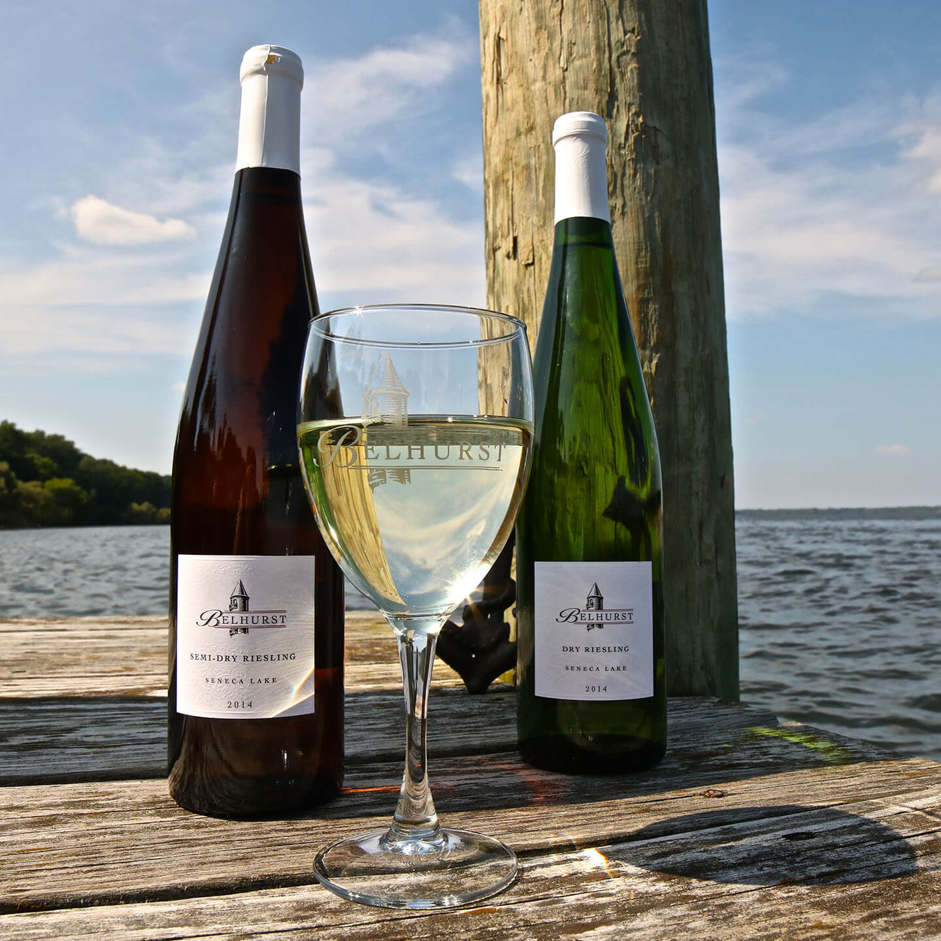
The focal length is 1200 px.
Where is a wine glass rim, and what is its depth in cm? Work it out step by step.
Location: (418, 307)
Edges: (310, 322), (525, 327)
Apparent span = √((525 - 310)² + (327 - 322)²) = 215 px
Actual span ≈ 7.3 cm
Distance = focal length × actual span / apparent span = 1200 × 7.3 / 215 = 40.7 cm
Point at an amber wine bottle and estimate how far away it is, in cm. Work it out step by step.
Location: (253, 502)
Edges: (247, 813), (264, 45)
Apparent span = √((264 - 247)² + (813 - 45)²) = 768 px
Actual span ≈ 31.1 cm
Distance = focal length × actual span / apparent span = 1200 × 31.1 / 768 = 48.6 cm
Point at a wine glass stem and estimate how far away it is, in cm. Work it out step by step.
Location: (417, 722)
Edges: (415, 850), (417, 620)
Apparent span = √((417 - 415)² + (850 - 620)²) = 230 px
Actual span ≈ 7.9 cm
Distance = focal length × actual span / apparent span = 1200 × 7.9 / 230 = 41.2 cm
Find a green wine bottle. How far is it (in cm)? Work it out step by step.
Location: (587, 502)
Edges: (583, 111), (592, 770)
Apparent span = √((592 - 583)² + (770 - 111)²) = 659 px
Actual span ≈ 33.0 cm
Distance = focal length × actual span / apparent span = 1200 × 33.0 / 659 = 60.1 cm
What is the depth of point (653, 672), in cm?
54.3
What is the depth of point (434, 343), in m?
0.399
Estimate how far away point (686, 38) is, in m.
0.722
